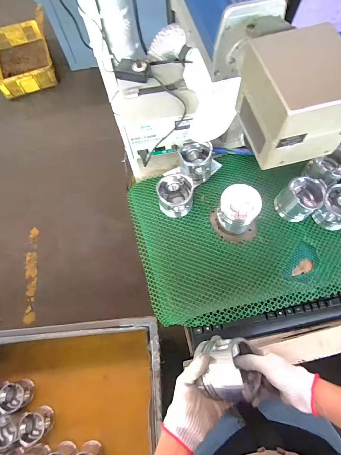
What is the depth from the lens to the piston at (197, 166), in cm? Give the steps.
Edge pixels: (196, 142), (196, 185)
Real size across the view ≈ 12.2 cm
Apparent size = 185 - 142 = 43 px
Focal length ≈ 250 px
Depth = focal length * real size / apparent size = 250 * 12.2 / 43 = 70.9 cm
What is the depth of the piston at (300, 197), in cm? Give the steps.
Edge pixels: (281, 217), (318, 180)
Real size across the view ≈ 13.4 cm
Apparent size = sqrt((318 - 281)^2 + (217 - 180)^2) = 52 px
Depth = focal length * real size / apparent size = 250 * 13.4 / 52 = 64.4 cm
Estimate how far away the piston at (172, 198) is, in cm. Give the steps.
Edge pixels: (176, 173), (176, 218)
Real size across the view ≈ 11.7 cm
Apparent size = 218 - 173 = 45 px
Depth = focal length * real size / apparent size = 250 * 11.7 / 45 = 65.0 cm
